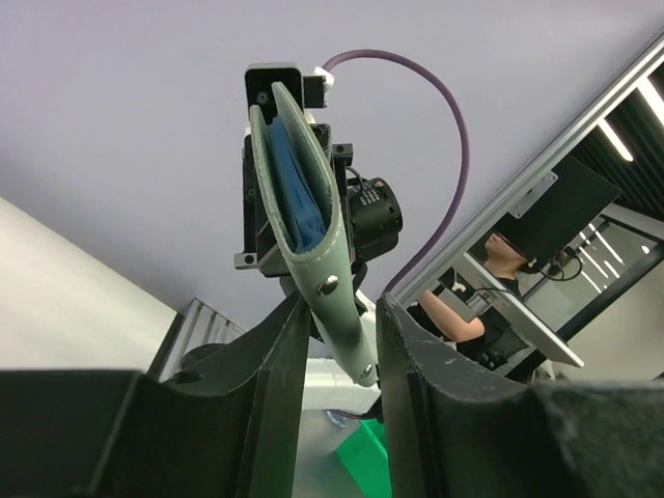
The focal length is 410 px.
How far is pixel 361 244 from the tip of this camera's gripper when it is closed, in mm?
217

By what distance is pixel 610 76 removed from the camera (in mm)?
697

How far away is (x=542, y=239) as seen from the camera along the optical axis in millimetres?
849

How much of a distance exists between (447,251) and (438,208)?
0.086m

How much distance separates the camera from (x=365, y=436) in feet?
2.165

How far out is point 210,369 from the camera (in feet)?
0.253

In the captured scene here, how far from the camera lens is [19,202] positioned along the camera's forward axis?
647mm

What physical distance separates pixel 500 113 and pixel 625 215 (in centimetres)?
425.5

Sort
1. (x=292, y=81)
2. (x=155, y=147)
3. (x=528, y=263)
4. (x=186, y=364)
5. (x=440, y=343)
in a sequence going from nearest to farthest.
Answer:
(x=440, y=343), (x=292, y=81), (x=186, y=364), (x=155, y=147), (x=528, y=263)

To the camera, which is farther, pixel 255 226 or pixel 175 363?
pixel 175 363

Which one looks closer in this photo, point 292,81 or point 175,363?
point 292,81

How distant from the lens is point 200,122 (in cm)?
64.0

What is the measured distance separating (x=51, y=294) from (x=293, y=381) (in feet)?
1.825

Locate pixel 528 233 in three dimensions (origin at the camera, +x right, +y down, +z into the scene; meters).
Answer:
(0.406, -0.033, 0.856)

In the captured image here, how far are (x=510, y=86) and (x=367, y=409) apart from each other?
571 millimetres

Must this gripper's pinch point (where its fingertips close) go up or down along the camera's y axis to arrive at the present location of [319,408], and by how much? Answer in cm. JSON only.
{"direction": "down", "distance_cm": 17.8}

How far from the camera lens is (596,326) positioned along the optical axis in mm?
3804

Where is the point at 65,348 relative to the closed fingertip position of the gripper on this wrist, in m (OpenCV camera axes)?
(-0.327, 0.099, 0.332)

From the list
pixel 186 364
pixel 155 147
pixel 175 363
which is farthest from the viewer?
pixel 155 147

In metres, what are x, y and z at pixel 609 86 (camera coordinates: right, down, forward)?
(0.471, -0.282, 0.692)

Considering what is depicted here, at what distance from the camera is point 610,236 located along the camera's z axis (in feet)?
13.497

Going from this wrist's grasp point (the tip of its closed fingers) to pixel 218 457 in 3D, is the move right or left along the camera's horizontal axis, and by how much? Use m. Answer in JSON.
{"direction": "left", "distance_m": 0.017}

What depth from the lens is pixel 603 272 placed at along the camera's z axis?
13.098 ft

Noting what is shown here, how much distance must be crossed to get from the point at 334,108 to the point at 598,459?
26.61 inches

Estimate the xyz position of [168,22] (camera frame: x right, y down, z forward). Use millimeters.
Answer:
(-245, -330, 582)

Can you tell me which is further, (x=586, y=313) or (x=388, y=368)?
(x=586, y=313)

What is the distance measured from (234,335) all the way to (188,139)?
1.172 feet
